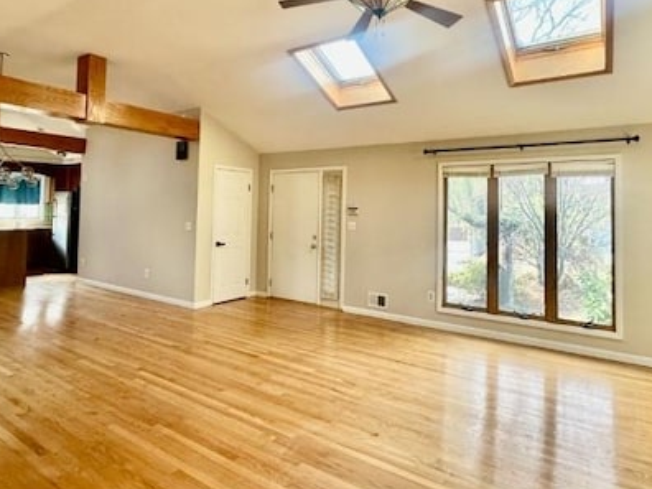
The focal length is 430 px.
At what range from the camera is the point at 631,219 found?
169 inches

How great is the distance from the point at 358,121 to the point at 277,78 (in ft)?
3.89

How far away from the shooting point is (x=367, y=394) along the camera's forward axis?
3.51 meters

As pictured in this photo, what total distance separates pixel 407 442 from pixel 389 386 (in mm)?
863

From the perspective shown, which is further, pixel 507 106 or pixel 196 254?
pixel 196 254

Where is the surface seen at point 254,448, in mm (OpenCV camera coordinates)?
(-422, 1171, 2685)

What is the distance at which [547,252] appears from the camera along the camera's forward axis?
477cm

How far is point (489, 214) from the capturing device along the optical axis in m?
5.08

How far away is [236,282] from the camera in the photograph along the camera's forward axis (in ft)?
22.3

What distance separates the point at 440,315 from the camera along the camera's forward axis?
550 centimetres

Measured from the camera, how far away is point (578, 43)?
3.64 metres

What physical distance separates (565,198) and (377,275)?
2443mm

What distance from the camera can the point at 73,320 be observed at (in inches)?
210

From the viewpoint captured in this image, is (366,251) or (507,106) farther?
(366,251)

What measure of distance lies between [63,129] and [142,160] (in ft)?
7.62

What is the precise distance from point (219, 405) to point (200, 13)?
314 centimetres

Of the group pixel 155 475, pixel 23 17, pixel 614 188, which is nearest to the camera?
pixel 155 475

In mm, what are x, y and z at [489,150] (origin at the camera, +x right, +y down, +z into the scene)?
(1903, -1116, 4987)

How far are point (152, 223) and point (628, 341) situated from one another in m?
6.17

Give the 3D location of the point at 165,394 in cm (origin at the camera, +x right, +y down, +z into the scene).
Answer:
(-121, 110, 339)

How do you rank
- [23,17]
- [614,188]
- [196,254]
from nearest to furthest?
[23,17], [614,188], [196,254]

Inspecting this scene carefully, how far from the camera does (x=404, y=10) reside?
336cm

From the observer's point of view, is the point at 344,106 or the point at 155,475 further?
the point at 344,106
